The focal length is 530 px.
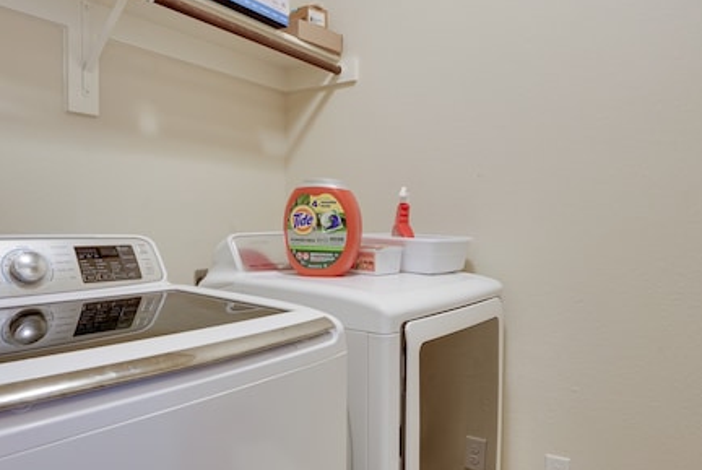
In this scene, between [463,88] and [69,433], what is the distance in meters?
1.51

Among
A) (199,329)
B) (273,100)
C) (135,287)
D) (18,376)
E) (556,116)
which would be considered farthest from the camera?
(273,100)

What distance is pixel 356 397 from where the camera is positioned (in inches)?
43.9

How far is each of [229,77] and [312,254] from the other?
899mm

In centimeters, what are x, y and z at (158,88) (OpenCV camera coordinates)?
(-61, -46, 175)

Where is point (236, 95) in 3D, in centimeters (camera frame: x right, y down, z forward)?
(-42, -52, 202)

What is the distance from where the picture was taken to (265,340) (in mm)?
839

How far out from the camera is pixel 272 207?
218 centimetres

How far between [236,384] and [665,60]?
1.39 metres

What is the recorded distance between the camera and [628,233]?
4.79 feet

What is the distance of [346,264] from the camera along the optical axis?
142 centimetres

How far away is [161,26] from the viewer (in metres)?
1.70

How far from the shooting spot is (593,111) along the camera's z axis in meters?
1.52

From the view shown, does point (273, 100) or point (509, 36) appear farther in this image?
point (273, 100)

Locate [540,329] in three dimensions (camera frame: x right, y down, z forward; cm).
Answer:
(59, 29, 160)

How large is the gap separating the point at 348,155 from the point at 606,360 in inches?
44.9

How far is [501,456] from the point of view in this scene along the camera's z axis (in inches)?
65.1

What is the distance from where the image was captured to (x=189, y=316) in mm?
973

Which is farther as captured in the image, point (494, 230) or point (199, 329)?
point (494, 230)

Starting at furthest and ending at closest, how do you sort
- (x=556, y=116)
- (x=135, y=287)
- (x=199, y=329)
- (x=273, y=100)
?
(x=273, y=100)
(x=556, y=116)
(x=135, y=287)
(x=199, y=329)

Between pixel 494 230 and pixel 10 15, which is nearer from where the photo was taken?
pixel 10 15

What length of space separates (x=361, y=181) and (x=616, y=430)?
1.18m

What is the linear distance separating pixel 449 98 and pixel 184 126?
0.90 metres
